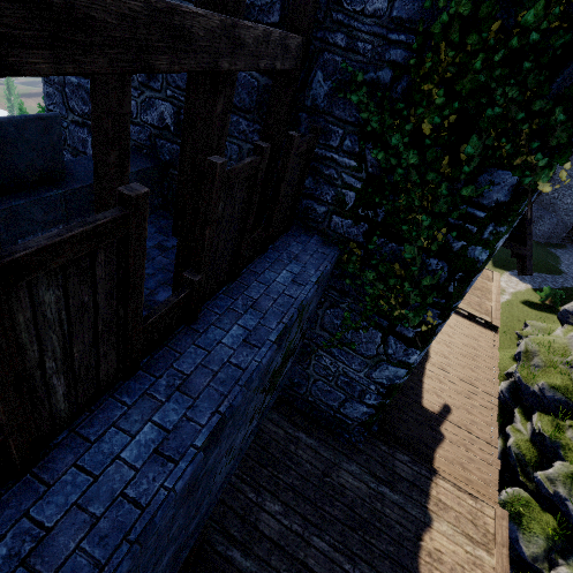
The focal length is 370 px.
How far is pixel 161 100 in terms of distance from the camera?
690 cm

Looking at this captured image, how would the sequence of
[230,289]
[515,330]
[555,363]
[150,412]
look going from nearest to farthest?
[150,412]
[230,289]
[555,363]
[515,330]

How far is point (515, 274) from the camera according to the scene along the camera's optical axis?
34337mm

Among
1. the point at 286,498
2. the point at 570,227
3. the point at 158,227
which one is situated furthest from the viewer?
the point at 570,227

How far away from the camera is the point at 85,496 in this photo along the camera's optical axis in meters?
2.29

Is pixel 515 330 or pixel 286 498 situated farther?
pixel 515 330

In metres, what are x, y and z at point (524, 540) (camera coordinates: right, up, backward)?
(7.58, -8.18, -12.07)

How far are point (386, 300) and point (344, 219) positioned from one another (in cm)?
157

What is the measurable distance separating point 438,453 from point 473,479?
0.81 meters

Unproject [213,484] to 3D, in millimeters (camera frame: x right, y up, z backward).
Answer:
(-873, -2363, -4231)

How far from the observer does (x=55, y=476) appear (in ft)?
7.64

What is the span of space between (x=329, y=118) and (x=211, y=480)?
5217 millimetres

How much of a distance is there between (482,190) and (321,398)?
5130 millimetres

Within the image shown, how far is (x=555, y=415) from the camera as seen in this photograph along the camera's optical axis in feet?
51.8

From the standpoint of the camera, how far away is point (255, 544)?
5.83 m

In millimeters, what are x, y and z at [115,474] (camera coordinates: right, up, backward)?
(-1201, -1321, -2453)

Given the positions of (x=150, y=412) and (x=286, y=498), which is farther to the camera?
(x=286, y=498)

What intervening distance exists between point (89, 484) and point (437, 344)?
11626 mm

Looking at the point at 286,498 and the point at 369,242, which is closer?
the point at 369,242

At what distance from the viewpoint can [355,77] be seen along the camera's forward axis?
205 inches

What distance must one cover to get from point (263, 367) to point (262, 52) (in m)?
3.23

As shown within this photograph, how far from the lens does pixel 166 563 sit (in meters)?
3.46

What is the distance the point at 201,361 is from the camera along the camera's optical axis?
3.51 meters
